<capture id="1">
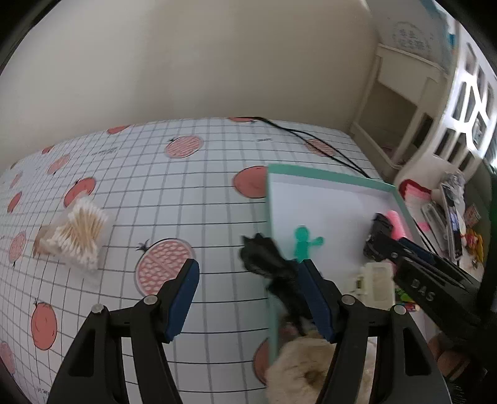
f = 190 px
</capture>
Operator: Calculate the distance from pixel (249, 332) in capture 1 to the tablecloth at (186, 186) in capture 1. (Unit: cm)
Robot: I get 19.2 cm.
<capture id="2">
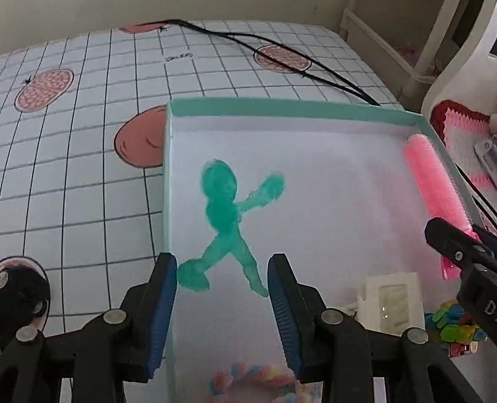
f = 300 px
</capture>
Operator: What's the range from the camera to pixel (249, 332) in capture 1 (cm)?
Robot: Somewhere near 14.6 cm.
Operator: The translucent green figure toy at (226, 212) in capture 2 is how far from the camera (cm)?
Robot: The camera is 18.3 cm from the translucent green figure toy at (226, 212) in capture 2.
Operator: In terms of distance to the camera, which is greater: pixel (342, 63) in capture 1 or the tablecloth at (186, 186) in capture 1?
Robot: Pixel (342, 63) in capture 1 lies farther out.
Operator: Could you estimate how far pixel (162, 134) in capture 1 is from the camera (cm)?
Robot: About 32.3 cm.
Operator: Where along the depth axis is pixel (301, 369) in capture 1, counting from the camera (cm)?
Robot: About 9.7 cm from the camera.
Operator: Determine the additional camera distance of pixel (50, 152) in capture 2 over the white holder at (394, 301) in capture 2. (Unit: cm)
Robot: Pixel (50, 152) in capture 2 is farther by 5.0 cm.
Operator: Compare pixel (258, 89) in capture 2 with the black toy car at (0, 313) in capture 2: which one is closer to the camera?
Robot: The black toy car at (0, 313) in capture 2 is closer.
